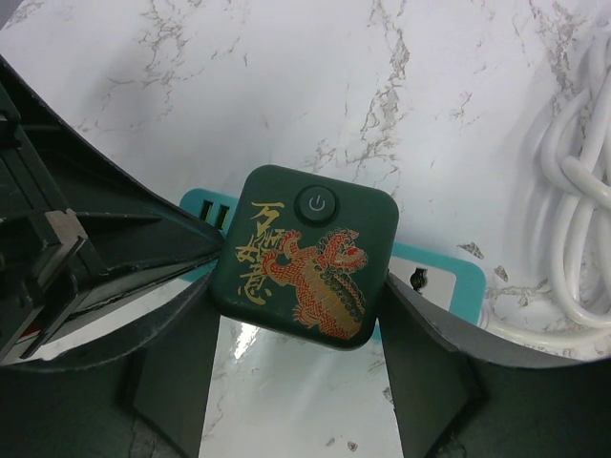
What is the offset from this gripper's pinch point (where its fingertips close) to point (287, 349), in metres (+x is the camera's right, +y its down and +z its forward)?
(-0.007, 0.046, 0.058)

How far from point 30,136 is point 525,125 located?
24.3 cm

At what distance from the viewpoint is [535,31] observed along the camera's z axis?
0.742 feet

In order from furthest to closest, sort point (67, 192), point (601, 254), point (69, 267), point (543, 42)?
point (543, 42), point (601, 254), point (67, 192), point (69, 267)

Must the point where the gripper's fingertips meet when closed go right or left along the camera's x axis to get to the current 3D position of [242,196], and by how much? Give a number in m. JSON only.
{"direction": "left", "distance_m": 0.019}

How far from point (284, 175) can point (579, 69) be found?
207mm

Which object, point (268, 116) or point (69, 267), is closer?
point (69, 267)

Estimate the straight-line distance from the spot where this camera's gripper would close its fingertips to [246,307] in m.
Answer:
0.035

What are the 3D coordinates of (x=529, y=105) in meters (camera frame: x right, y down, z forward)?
(0.133, -0.074, 0.219)

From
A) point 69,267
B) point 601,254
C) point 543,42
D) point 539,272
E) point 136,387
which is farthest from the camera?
point 543,42

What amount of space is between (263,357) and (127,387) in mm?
145

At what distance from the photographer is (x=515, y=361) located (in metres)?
0.064

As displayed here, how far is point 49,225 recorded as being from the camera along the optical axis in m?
0.086

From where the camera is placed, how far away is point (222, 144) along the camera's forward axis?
0.231 metres

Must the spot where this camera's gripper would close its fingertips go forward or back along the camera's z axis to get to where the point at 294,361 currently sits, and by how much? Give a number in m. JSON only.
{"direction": "forward", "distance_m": 0.056}

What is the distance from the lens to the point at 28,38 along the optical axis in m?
0.258

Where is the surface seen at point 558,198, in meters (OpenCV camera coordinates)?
(0.144, -0.017, 0.208)

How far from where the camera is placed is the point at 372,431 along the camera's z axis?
19.6 centimetres

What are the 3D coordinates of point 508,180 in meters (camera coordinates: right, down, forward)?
(0.117, -0.028, 0.212)

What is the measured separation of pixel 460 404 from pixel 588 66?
24.1 cm

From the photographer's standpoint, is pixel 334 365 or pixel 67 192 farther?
pixel 334 365

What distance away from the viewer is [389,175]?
0.219 m

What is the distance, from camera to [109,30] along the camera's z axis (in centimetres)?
25.3

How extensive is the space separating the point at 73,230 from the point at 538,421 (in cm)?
10.1

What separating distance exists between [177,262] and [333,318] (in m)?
0.070

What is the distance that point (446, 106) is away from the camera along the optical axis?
223 mm

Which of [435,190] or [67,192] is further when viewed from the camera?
[435,190]
